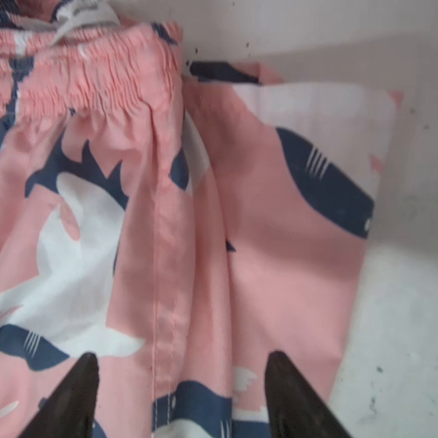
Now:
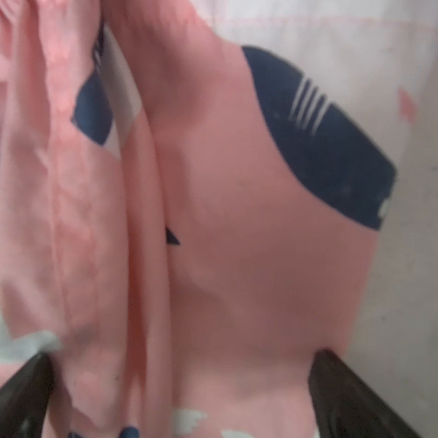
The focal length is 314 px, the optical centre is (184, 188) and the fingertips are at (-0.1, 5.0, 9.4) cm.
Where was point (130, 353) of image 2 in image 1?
[194, 322]
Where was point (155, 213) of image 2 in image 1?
[218, 230]
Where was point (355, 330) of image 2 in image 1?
[356, 309]
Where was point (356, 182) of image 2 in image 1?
[348, 208]
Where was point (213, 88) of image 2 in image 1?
[257, 152]
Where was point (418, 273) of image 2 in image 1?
[401, 268]
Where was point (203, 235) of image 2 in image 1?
[255, 241]
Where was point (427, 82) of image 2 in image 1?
[388, 149]
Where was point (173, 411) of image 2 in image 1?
[232, 368]
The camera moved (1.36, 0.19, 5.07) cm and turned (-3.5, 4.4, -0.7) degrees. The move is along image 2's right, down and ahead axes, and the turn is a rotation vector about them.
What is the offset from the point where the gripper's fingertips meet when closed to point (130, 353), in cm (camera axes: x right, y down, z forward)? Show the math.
In image 1: (194, 322)
Lens distortion: small
Without the rotation = (194, 322) rotated by (3.5, -4.4, 0.7) degrees = (168, 300)
Parallax in y = 300 - 353 = -53 px
Pixels from centre = 300 - 188 = 112 px
Depth = (focal length · move down - pixels from centre · move ahead) / parallax = (314 · 0.19 - 112 · 5.07) / (-53) = (59.66 - 567.84) / (-53) = -508.18 / (-53) = 9.6 cm
Right of the camera ≈ -1.6 cm
Down from the camera ≈ 4.7 cm
From the fingertips = (right, down, depth) - fingertips = (-1.6, 4.7, 9.6) - (-0.1, 5.0, 9.4) = (-1.5, -0.3, 0.2) cm
Is that point where the fingertips would close? yes
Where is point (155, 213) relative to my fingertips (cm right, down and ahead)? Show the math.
In image 1: (218, 230)
Lens distortion: small
Without the rotation = (218, 230) rotated by (3.5, -4.4, 0.7) degrees = (193, 211)
Parallax in x = 193 - 155 = 38 px
Pixels from centre = 193 - 184 = 9 px
Depth = (focal length · move right - pixels from centre · move ahead) / parallax = (314 · 1.36 - 9 · 5.07) / 38 = (427.04 - 45.63) / 38 = 381.41 / 38 = 10.0 cm
Right of the camera = (x - centre x) · depth / focal length = (155 - 184) · 10.0 / 314 = -0.9 cm
Down from the camera = (y - centre y) · depth / focal length = (213 - 188) · 10.0 / 314 = 0.8 cm
From the fingertips = (right, down, depth) - fingertips = (-0.9, 0.8, 10.0) - (-0.1, 5.0, 9.4) = (-0.8, -4.2, 0.6) cm
Is that point where the fingertips would close? no
